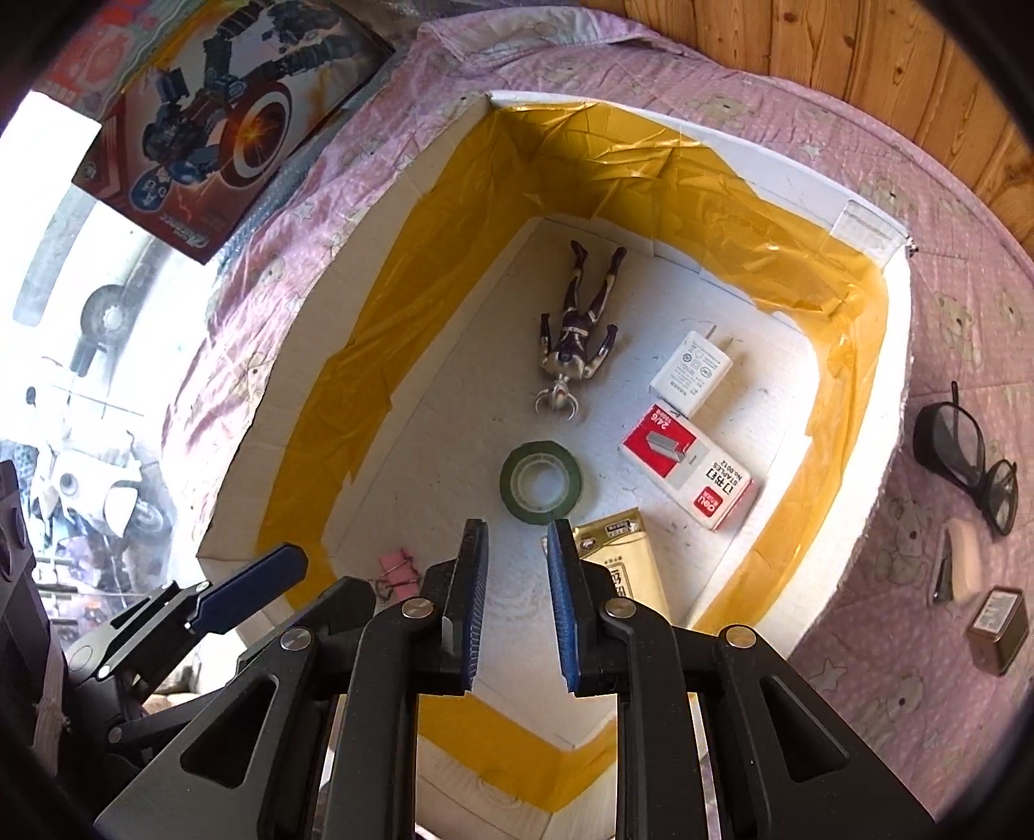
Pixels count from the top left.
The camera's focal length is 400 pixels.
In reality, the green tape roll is 4.9 cm wide.
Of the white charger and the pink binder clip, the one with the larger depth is the pink binder clip.
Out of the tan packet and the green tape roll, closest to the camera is the tan packet.
